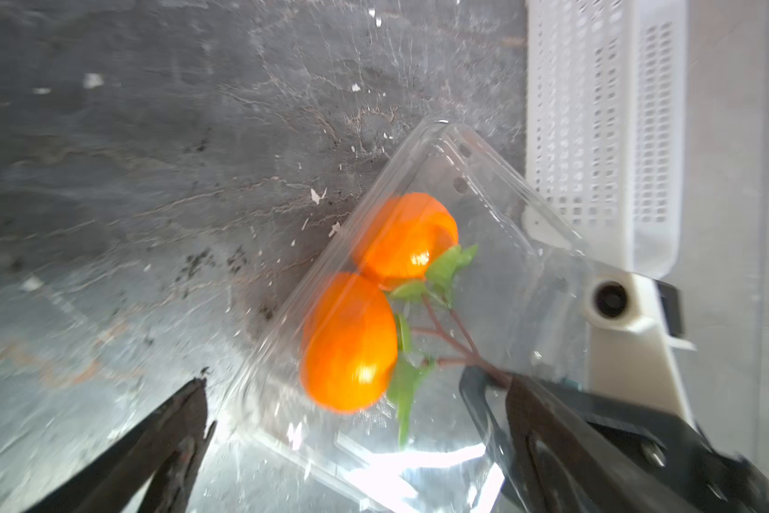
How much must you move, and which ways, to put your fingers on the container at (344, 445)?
left by 0.010m, down by 0.131m, forward by 0.061m
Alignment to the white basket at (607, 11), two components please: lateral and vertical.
right by 0.212m, up by 0.122m
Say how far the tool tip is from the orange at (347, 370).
approx. 0.043m
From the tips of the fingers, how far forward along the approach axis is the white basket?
approx. 0.249m
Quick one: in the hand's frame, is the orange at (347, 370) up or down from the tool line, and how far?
down by 0.027m
